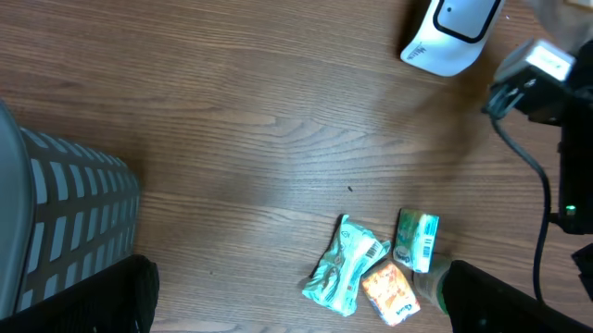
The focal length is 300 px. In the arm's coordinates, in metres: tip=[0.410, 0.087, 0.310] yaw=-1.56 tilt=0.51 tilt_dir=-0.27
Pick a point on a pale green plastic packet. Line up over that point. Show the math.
Pale green plastic packet: pixel (357, 250)
Spot straight below the gripper: (260, 198)
Error right in the image ≈ 0.126 m
Error up in the image ≈ -0.065 m
Image right, in the arm's axes = (cos(yaw), sin(yaw)) = (cos(-1.56), sin(-1.56)) = (0.011, -1.000)
Image up, in the arm's axes = (-sin(yaw), cos(yaw)) = (1.000, 0.011)
Move = error right × image right + error up × image up = 0.126 × (0.011, -1.000) + (-0.065) × (1.000, 0.011) = (-0.064, -0.127) m
Goal = tip + move = (0.410, 0.087) + (-0.064, -0.127) = (0.346, -0.040) m
Length of the move = √((-0.064)² + (-0.127)²) = 0.142 m
Lined up already (within 0.02 m)? 0.142 ≥ 0.02, so no
